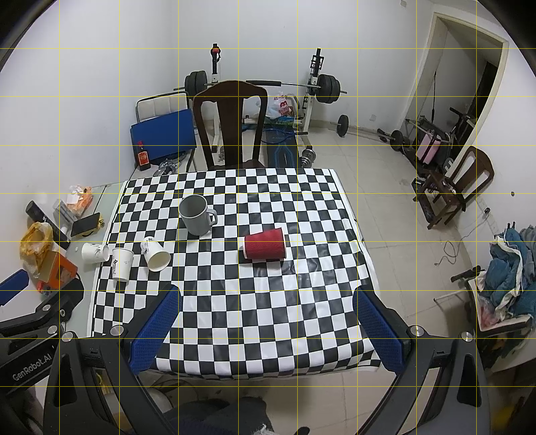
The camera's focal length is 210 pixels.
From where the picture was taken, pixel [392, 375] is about eighty-nine centimetres away.
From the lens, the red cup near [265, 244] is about fifty-three centimetres away.
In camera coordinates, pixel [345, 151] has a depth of two hundred eighteen centimetres.
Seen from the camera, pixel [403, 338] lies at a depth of six centimetres.
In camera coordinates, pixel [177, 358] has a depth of forty-one centimetres.
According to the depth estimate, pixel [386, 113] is two hundred twenty centimetres from the camera.
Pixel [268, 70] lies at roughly one hundred seventy-five centimetres from the camera.
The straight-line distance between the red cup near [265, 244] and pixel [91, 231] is sixty-seven centimetres.
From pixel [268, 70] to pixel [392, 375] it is two hundred ninety centimetres.
